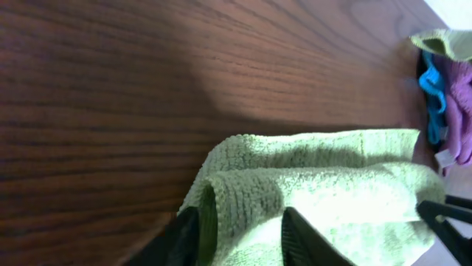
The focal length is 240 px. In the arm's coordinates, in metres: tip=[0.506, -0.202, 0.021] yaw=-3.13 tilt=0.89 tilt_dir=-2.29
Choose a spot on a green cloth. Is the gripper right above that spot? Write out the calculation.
Green cloth: at (448, 43)
Where the gripper would land: (235, 218)
Gap right in the picture ≈ 0.355 m
Gap up in the picture ≈ 0.196 m
Picture right, in the arm's axes = (cos(yaw), sin(yaw)) = (cos(-3.13), sin(-3.13)) = (-1.000, -0.012)
Picture up, in the arm's axes = (-sin(yaw), cos(yaw)) = (0.012, -1.000)
Move = gap right * picture right + gap up * picture up = 0.355 * (-1.000, -0.012) + 0.196 * (0.012, -1.000) = (-0.353, -0.200) m
Goal = tip + move = (0.506, -0.202) + (-0.353, -0.200) = (0.153, -0.402) m
Length of the move = sqrt((-0.353)^2 + (-0.200)^2) = 0.406 m
Lined up (within 0.02 m)? 0.406 >= 0.02, so no
